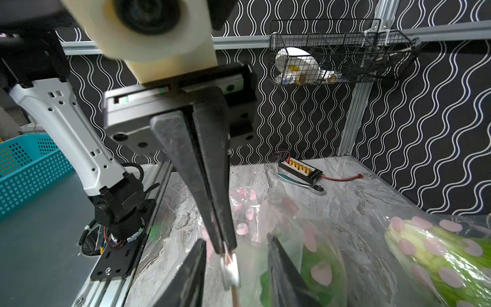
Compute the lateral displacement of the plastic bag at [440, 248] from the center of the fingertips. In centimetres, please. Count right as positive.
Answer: 33.9
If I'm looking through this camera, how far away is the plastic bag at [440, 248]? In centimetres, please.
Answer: 28.9
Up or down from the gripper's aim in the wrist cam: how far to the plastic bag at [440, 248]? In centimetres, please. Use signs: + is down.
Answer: 17.9
